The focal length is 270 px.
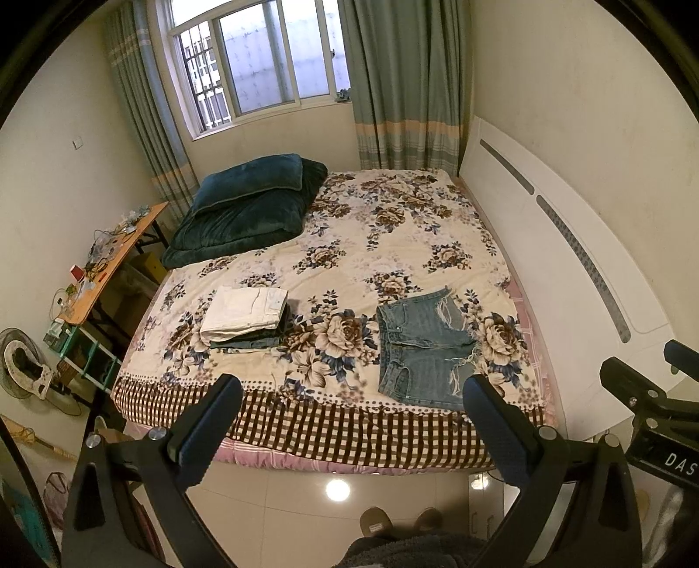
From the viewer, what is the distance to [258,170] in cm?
153.8

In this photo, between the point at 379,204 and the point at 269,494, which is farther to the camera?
the point at 379,204

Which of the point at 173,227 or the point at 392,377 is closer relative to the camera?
the point at 392,377

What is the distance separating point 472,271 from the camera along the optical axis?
1.119 m

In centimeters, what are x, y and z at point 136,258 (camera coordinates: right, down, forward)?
(-199.4, -34.1, 191.0)

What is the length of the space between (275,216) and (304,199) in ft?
0.945

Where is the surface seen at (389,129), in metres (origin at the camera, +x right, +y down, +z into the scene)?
(0.312, -1.303, 1.794)

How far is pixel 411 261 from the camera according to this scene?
1.205 meters

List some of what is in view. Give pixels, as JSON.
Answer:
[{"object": "barred window", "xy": [258, 61]}]

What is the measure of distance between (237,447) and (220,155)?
2.547m

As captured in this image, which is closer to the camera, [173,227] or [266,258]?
[266,258]

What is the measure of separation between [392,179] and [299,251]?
95.6 centimetres

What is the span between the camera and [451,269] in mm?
1140

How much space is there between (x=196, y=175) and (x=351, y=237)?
6.992 ft

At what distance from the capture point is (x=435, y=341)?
0.897 meters

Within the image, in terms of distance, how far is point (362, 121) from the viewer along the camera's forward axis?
1.743 meters

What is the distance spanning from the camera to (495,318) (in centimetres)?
93.4

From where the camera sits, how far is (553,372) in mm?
778
